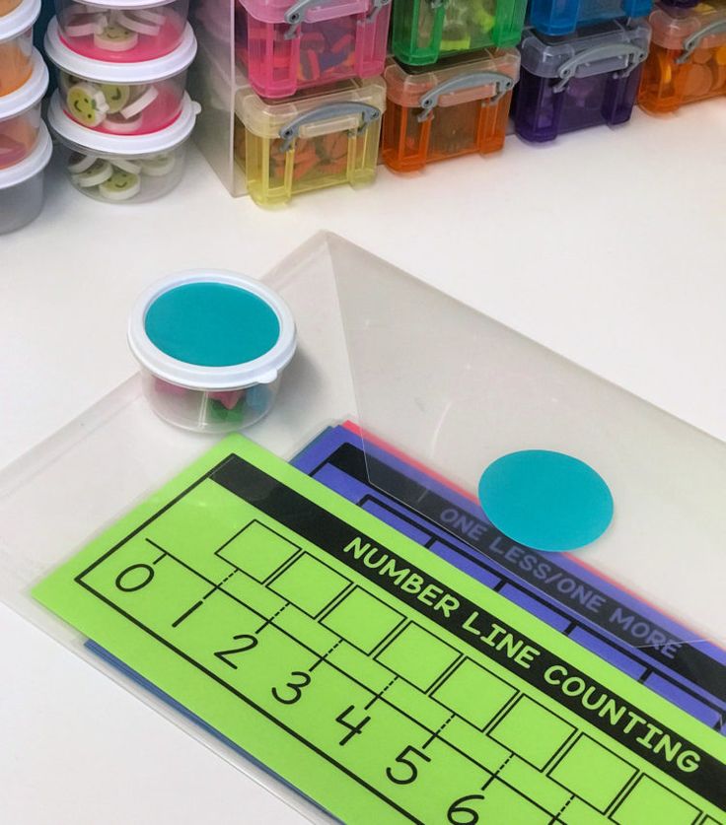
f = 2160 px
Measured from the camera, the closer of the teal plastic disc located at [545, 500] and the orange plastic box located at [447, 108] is the teal plastic disc.
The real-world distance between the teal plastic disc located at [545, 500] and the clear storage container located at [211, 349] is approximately 5.7 inches.
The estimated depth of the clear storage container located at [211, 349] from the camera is 33.6 inches.
